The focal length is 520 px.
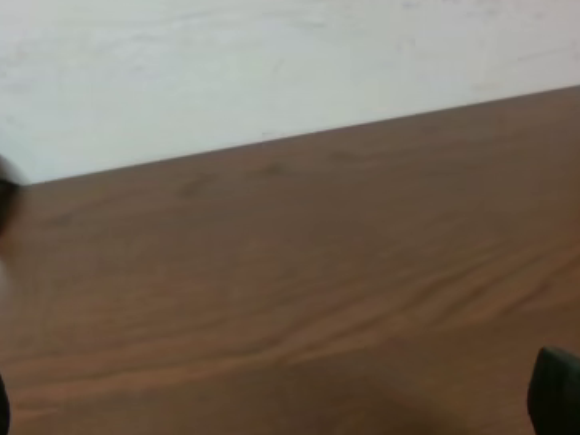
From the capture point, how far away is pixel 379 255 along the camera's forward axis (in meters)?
0.404

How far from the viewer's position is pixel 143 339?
0.349 m

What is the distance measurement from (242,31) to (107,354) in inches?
13.75

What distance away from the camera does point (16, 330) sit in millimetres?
366

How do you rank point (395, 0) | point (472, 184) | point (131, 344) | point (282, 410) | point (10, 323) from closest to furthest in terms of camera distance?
point (282, 410) → point (131, 344) → point (10, 323) → point (472, 184) → point (395, 0)

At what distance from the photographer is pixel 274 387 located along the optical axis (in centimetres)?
30.6

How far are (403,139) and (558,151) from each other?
0.149 m

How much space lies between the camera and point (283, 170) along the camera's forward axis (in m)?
0.539

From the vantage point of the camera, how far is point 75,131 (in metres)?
0.548

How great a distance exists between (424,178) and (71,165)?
0.378 metres

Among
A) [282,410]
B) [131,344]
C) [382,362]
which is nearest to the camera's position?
[282,410]

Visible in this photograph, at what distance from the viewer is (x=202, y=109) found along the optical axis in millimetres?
563

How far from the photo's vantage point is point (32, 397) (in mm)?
313

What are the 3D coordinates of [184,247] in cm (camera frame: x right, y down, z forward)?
(-9.1, 2.5, 43.8)

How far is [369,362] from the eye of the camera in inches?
12.44

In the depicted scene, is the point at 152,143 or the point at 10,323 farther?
the point at 152,143

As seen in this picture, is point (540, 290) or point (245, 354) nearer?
point (245, 354)

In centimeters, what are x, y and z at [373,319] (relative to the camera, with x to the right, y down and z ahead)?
(5.4, 6.7, 34.7)

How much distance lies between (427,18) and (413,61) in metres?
0.046

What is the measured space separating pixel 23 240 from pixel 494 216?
419mm

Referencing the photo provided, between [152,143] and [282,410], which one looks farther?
[152,143]

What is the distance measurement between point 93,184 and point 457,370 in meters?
0.417

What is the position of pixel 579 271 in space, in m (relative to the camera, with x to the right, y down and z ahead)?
(0.198, 0.037, 0.368)
